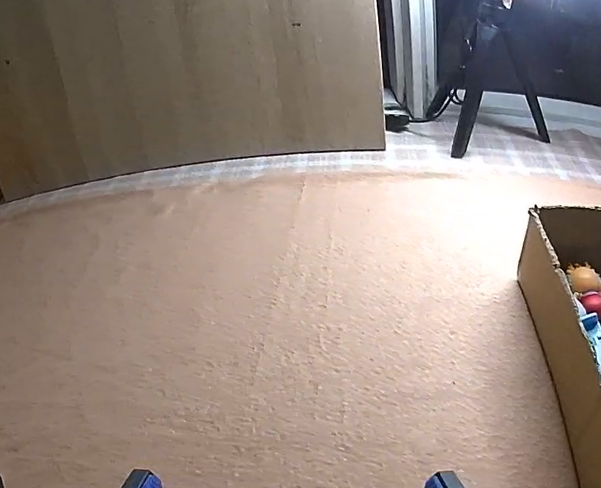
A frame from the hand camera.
Relative to the camera, the point at column 491, row 204 sits at a depth of 40.1 centimeters.
Straight-line distance, the point at column 491, row 204 to the point at column 42, row 88: 55.0 centimeters.
The camera is separated from the point at column 369, row 321 by 30.8 centimeters.
